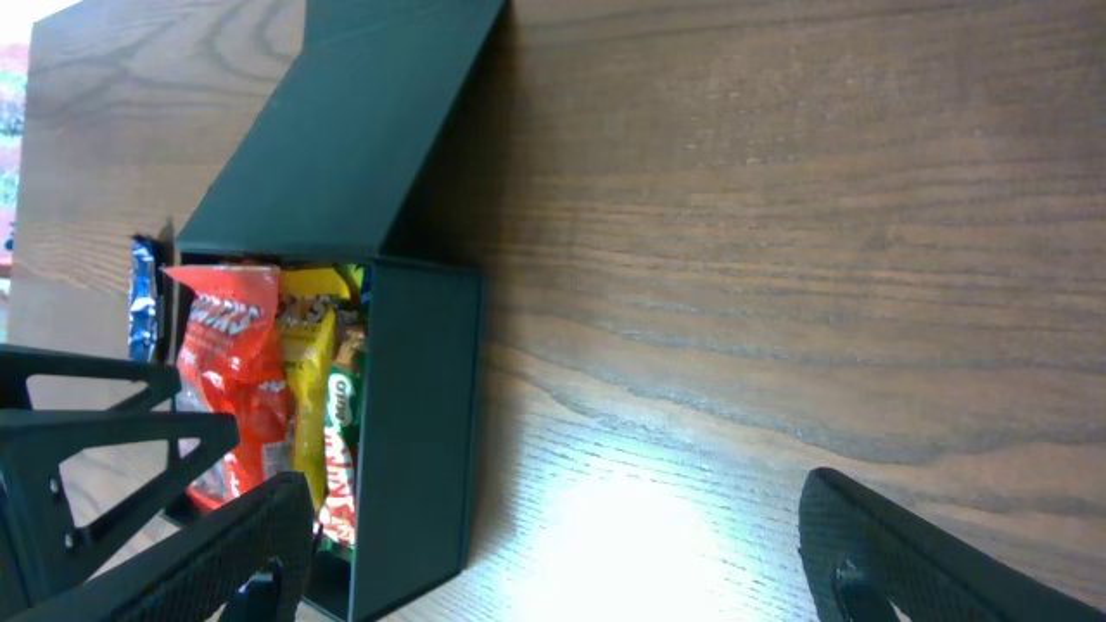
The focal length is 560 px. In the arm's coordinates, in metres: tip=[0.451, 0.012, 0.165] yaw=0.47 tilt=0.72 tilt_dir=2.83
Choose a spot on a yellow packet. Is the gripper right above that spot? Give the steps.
Yellow packet: pixel (313, 287)
Where the gripper would land: (763, 408)
Error right in the image ≈ -0.246 m
Error up in the image ≈ 0.060 m
Image right, in the arm's axes = (cos(yaw), sin(yaw)) = (cos(0.47), sin(0.47)) = (0.892, 0.453)
Image up, in the arm's axes = (-sin(yaw), cos(yaw)) = (-0.453, 0.892)
Move = error right × image right + error up × image up = -0.246 × (0.892, 0.453) + 0.060 × (-0.453, 0.892) = (-0.247, -0.058) m
Goal = tip + move = (0.451, 0.012) + (-0.247, -0.058) = (0.204, -0.046) m
Length of the move = √((-0.247)² + (-0.058)²) = 0.254 m
Lined up (within 0.02 m)? 0.254 ≥ 0.02, so no
